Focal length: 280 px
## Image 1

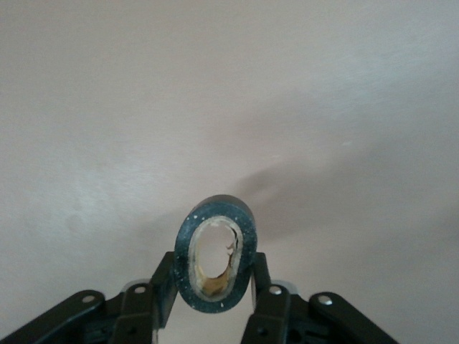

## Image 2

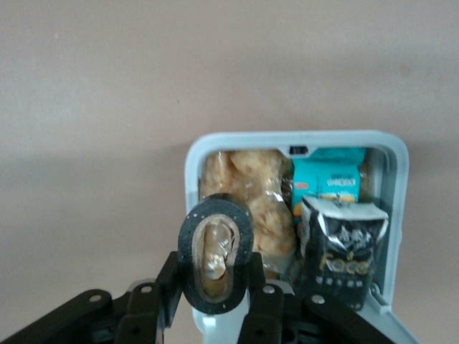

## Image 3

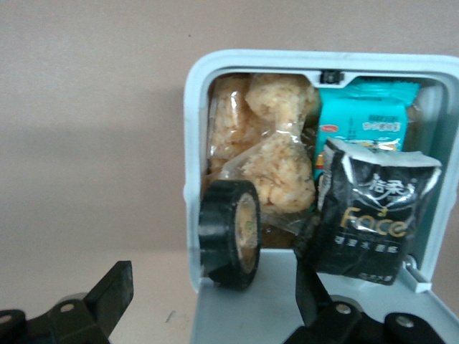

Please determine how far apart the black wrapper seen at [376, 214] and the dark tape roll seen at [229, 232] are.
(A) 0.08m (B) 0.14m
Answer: A
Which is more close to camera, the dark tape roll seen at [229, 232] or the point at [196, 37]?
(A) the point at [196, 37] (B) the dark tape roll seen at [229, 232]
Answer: B
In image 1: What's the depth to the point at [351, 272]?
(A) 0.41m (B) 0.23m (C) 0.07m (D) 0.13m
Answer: B
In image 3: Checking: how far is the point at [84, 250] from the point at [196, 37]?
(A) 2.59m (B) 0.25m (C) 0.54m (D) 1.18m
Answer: B
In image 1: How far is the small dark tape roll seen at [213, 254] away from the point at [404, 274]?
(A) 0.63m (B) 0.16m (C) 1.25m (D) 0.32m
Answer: B
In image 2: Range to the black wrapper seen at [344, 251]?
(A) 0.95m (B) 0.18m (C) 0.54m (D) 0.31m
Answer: B
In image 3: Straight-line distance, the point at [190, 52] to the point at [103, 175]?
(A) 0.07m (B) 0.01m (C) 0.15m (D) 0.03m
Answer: C
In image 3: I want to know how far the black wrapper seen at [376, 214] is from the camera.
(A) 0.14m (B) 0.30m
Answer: A
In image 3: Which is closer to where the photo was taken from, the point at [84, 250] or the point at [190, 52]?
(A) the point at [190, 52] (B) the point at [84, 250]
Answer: A
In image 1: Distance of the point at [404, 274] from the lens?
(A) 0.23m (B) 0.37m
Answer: A
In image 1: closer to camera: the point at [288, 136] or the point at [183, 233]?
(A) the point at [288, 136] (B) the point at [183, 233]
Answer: B
